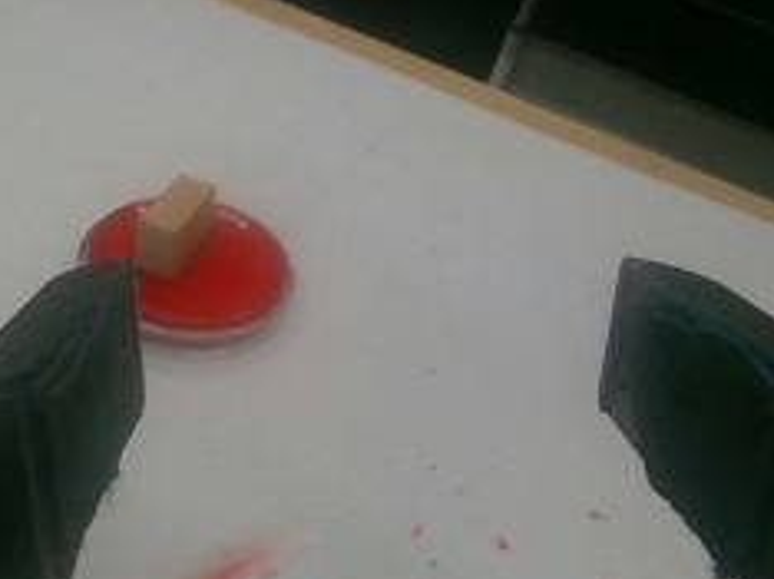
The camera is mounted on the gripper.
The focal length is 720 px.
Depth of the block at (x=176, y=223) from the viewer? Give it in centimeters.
24.5 cm
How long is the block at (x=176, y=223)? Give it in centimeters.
4.0 cm
